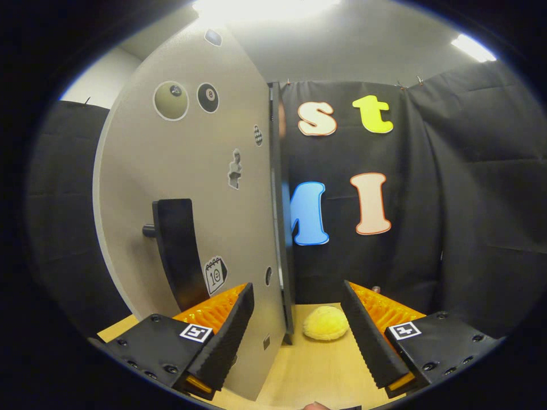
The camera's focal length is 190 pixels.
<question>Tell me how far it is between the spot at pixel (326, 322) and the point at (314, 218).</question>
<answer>roughly 47.9 centimetres</answer>
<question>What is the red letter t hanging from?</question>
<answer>The letter t is yellow-green rather than red, and it is on the black curtain.</answer>
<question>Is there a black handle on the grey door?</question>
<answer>Yes, a black handle is mounted on the grey door.</answer>
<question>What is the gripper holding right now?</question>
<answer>Nothing; its jaws are open.</answer>
